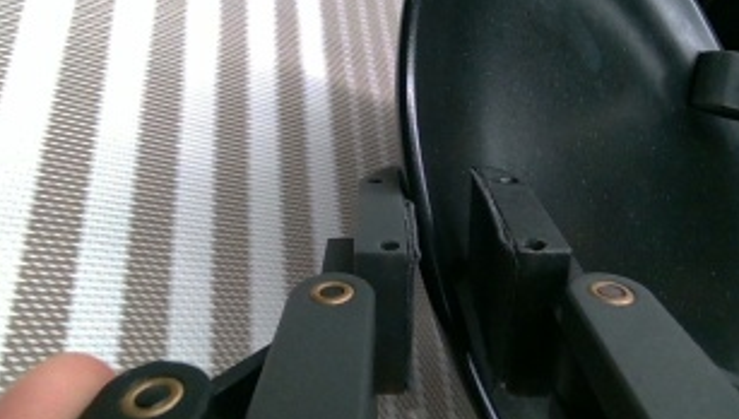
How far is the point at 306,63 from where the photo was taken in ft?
0.687

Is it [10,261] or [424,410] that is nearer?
[10,261]

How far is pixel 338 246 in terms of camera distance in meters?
0.090

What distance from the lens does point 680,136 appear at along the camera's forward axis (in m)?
0.211

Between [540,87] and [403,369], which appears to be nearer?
[403,369]

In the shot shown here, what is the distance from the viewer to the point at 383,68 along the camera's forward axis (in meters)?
0.239

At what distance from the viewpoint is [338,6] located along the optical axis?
23.8 centimetres

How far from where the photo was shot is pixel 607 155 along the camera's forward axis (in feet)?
0.615

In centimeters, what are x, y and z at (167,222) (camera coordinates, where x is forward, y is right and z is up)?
(14.9, -5.6, -0.4)

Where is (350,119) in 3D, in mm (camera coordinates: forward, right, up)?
(211, -8, 37)

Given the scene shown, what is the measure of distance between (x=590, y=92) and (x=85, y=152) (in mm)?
169

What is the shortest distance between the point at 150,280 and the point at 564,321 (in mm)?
110

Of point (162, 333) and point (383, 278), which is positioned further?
point (162, 333)

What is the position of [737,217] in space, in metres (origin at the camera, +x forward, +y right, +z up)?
(0.211, 0.154, -0.004)

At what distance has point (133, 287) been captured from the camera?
137mm

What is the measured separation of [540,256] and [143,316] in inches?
4.13

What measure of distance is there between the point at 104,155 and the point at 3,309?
0.152 feet

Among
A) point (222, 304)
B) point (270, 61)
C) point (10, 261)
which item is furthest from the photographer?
point (270, 61)

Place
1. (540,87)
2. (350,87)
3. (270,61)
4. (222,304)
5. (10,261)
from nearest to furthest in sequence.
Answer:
(10,261)
(222,304)
(540,87)
(270,61)
(350,87)

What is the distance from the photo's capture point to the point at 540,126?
0.562 feet

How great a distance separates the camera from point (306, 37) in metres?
0.216

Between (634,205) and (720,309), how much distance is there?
0.170 ft

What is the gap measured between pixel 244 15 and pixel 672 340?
18.5cm
